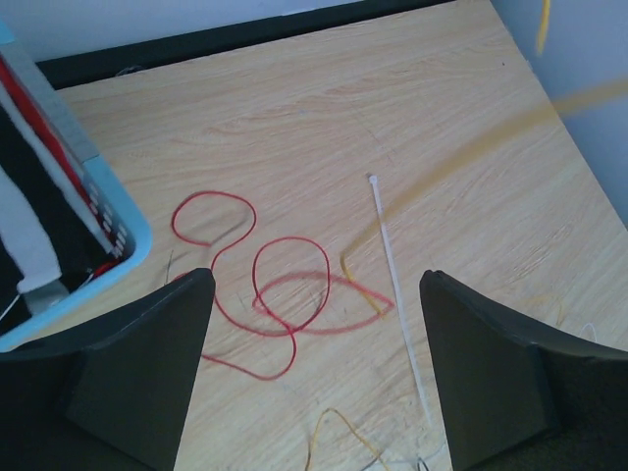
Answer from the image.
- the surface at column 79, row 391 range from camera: 6.7 centimetres
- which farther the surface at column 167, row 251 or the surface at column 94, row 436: the surface at column 167, row 251
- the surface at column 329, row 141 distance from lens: 39.6 centimetres
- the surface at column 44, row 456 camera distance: 6.4 centimetres
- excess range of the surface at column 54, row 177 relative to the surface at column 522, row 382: 15.1 centimetres
